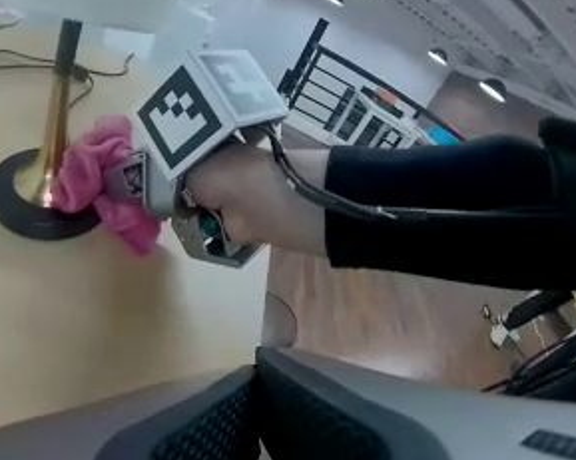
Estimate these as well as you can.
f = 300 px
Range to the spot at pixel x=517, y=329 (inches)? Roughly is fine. The spot at pixel x=517, y=329 sits about 95 in away.
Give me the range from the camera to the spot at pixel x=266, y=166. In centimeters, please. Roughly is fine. Around 19 cm.
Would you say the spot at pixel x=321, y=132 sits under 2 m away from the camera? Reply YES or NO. NO
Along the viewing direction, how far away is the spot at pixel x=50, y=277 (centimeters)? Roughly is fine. Its depth is about 22 cm.
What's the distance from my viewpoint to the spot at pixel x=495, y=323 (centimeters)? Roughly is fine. 242 cm, roughly.
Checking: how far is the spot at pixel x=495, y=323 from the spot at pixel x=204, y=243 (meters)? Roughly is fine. Around 3.03 m.
